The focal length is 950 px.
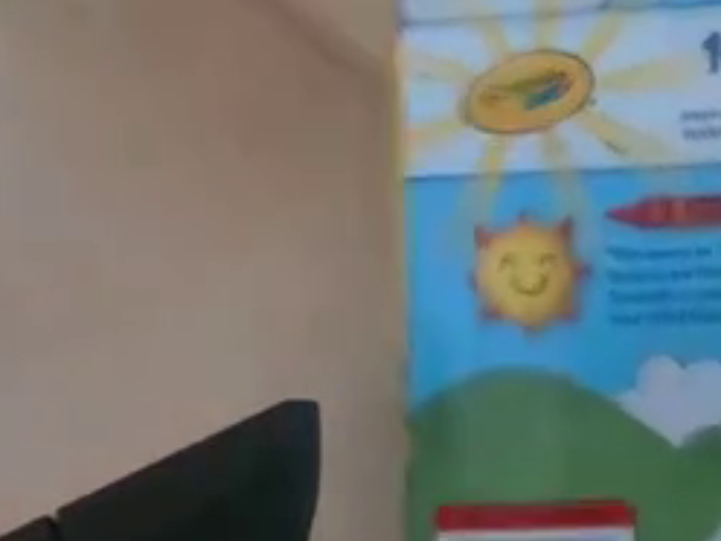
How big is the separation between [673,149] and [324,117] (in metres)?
0.061

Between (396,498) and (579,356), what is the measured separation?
46 millimetres

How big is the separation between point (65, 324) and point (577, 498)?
0.297 feet

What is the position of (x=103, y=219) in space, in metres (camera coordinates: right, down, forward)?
(-0.040, -0.008, 0.163)

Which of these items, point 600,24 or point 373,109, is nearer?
point 600,24

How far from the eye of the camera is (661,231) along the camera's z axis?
0.112 meters

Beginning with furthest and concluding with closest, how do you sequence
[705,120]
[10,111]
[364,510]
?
[10,111], [364,510], [705,120]

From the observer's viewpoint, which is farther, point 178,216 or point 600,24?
point 178,216

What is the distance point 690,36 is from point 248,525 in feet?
0.251

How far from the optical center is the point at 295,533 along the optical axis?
0.101m

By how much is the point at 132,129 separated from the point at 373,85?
4.0 cm

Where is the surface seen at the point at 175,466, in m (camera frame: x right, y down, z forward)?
(-0.016, 0.018, 0.090)

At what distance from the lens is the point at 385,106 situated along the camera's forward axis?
151mm

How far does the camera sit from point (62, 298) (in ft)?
0.538

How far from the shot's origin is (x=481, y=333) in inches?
4.62

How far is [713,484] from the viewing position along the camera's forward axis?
0.107m

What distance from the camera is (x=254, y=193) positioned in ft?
0.512

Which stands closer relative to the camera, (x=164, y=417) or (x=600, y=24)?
(x=600, y=24)

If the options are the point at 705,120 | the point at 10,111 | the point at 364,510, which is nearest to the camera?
the point at 705,120

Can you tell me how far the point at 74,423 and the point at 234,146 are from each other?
0.051 m

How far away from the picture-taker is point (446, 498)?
11.7 cm

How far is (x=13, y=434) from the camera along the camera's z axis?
0.540 ft

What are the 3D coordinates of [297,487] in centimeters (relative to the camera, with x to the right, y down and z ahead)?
(-0.6, 2.3, 10.1)
